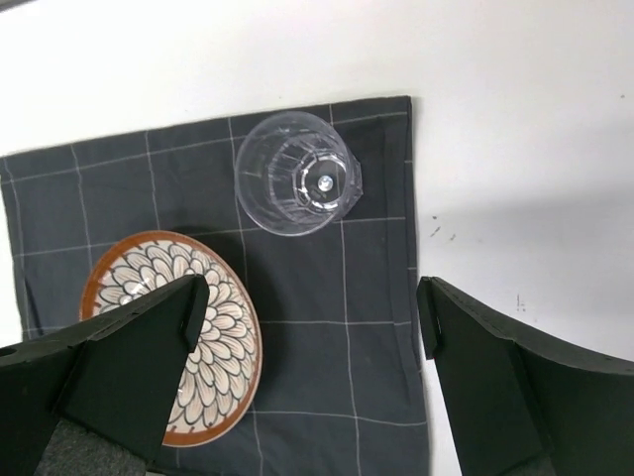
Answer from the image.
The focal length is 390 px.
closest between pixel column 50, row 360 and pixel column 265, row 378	Pixel column 50, row 360
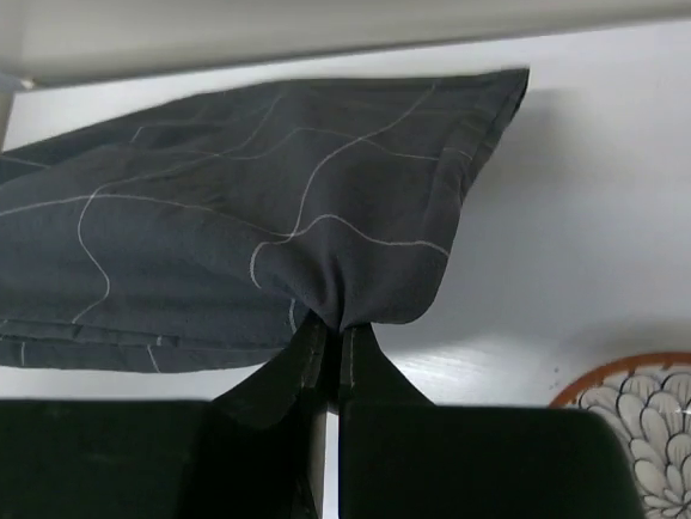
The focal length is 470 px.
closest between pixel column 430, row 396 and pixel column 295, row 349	Pixel column 295, row 349
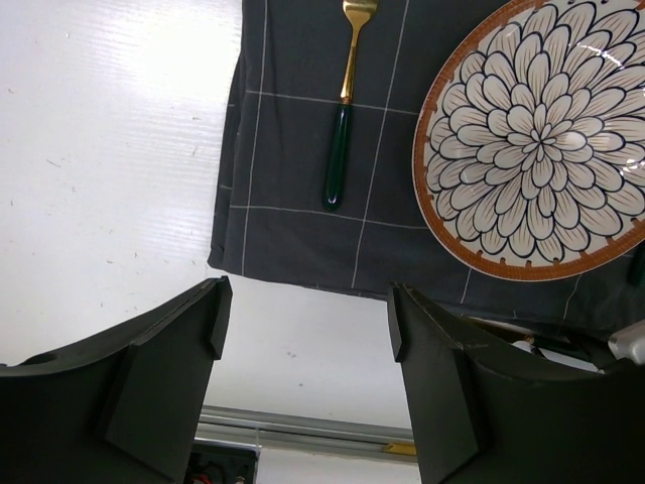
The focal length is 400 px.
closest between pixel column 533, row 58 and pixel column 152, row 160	Pixel column 533, row 58
